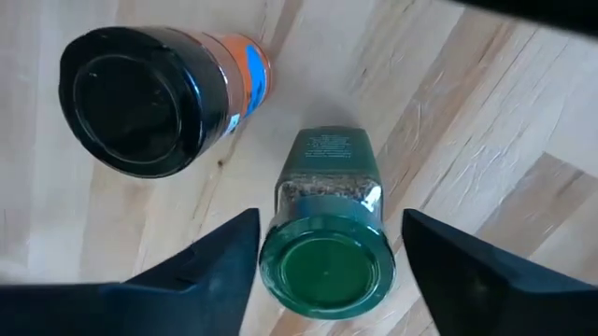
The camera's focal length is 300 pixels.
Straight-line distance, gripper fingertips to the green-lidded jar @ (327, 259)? About 0.019 meters
